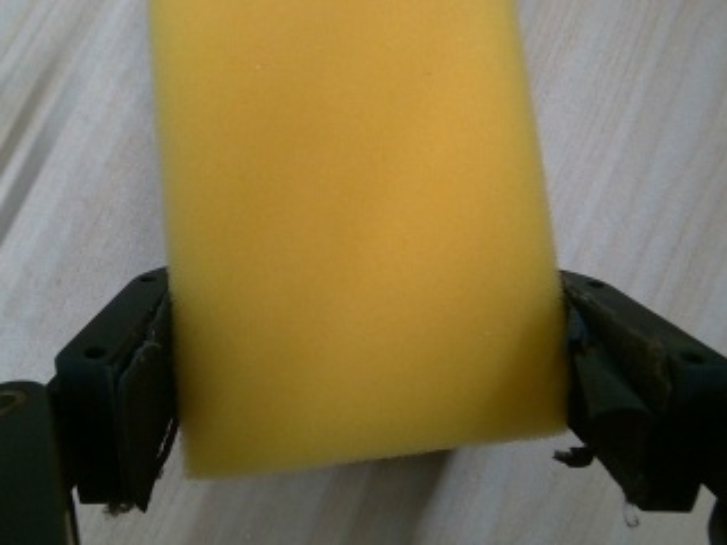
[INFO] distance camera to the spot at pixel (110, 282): 0.113m
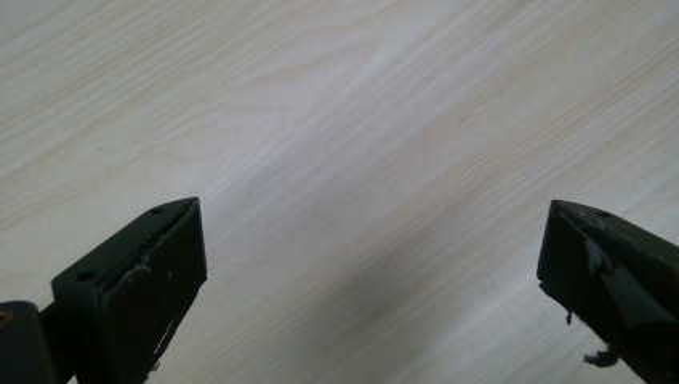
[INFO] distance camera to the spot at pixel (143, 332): 0.064m
